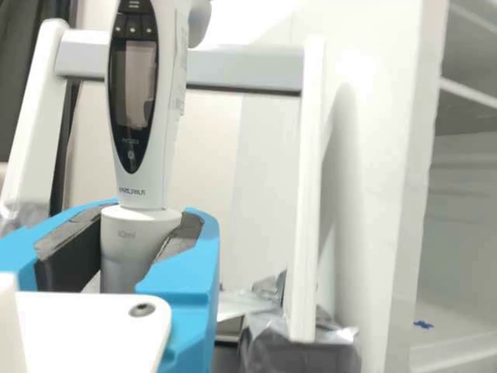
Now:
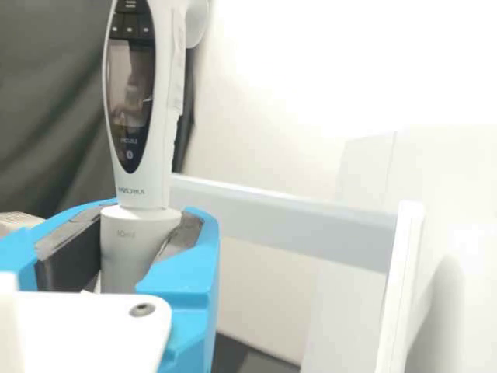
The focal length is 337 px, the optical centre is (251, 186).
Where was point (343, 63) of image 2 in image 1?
[234, 12]
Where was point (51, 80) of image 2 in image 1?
out of view
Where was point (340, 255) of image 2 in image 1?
[264, 82]
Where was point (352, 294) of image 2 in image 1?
[269, 163]
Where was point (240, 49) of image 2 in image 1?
out of view
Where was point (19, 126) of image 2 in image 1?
out of view
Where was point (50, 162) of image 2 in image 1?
out of view
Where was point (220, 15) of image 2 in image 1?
out of view
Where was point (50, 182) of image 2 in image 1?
out of view
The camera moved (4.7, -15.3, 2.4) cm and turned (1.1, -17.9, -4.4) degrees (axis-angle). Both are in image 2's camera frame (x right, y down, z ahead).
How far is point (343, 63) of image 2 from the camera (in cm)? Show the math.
Same point in image 1: (234, 12)
Lens distortion: small
Corrected for the turn = (234, 12) rotated by (-1.1, 17.9, 4.4) degrees = (355, 17)
Disparity in y = 17 - 63 = -46 px
Pixels from centre = 17 - 186 = -169 px
Depth = (focal length × move down - pixels from centre × move ahead) / disparity = (337 × (-15.3) - (-169) × 2.4) / (-46) = (-5156.1 - (-405.6)) / (-46) = -4750.5 / (-46) = 103.3 cm
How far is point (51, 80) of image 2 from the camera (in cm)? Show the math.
Same point in image 1: out of view, so can't triangulate
Depth by eye ≈ 102.1 cm
